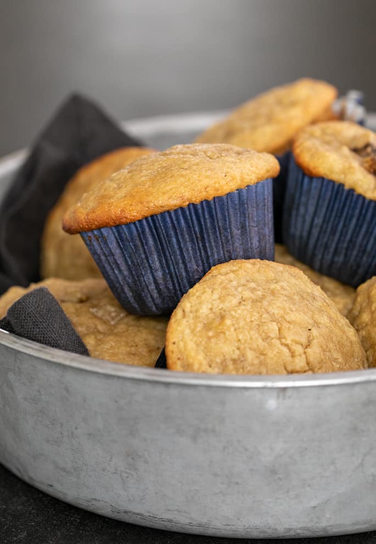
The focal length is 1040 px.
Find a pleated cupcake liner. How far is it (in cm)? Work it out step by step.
Location: (183, 246)
Edges: (105, 277), (271, 211)
Apparent span = sqrt((271 - 105)**2 + (277 - 211)**2) = 179 px
Actual span ~ 6.3 cm
Distance from the camera = focal length * actual span / apparent span = 1040 * 6.3 / 179 = 36.6 cm
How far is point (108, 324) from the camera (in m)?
0.376
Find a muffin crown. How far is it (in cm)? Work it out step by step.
Location: (168, 183)
Edges: (65, 216), (270, 155)
Apparent span = sqrt((270 - 65)**2 + (216 - 155)**2) = 214 px
Actual span ~ 7.3 cm
Distance from the camera = focal length * actual span / apparent span = 1040 * 7.3 / 214 = 35.5 cm
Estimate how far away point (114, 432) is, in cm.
31.8
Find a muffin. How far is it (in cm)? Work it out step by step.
Location: (177, 221)
Edges: (94, 257), (279, 170)
Apparent span = sqrt((279 - 94)**2 + (257 - 170)**2) = 204 px
Actual span ~ 7.1 cm
Distance from the camera = focal length * actual span / apparent span = 1040 * 7.1 / 204 = 36.2 cm
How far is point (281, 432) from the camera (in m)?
0.307
